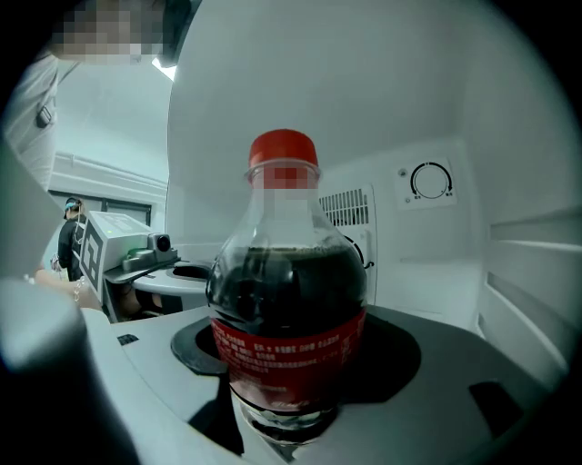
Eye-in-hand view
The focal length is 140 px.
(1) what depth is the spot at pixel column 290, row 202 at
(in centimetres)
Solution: 9.1 cm
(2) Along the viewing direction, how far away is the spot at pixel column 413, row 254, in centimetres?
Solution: 9.7 cm
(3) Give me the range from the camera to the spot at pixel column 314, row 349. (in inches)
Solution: 2.5 in
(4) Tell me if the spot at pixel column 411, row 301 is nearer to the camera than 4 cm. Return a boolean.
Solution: false
